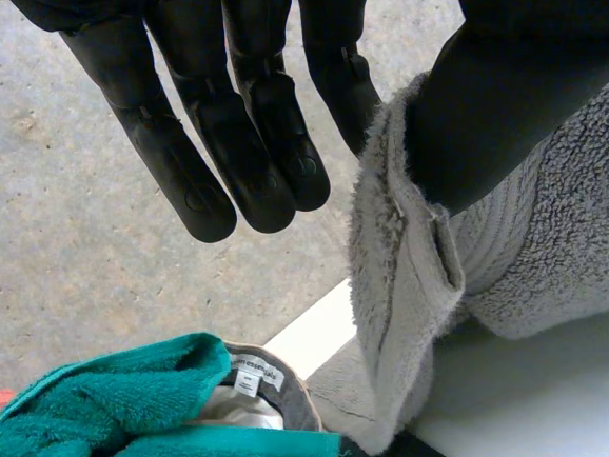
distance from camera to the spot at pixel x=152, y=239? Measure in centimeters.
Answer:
around 54.4 centimeters
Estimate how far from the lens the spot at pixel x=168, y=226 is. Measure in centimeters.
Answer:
around 54.8 centimeters
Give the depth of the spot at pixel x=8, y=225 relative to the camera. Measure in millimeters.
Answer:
around 504 millimeters
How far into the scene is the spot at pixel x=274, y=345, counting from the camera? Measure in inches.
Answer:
around 22.6 inches
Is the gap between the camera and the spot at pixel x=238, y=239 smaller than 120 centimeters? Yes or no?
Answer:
yes
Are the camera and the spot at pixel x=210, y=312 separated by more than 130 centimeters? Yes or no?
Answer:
no
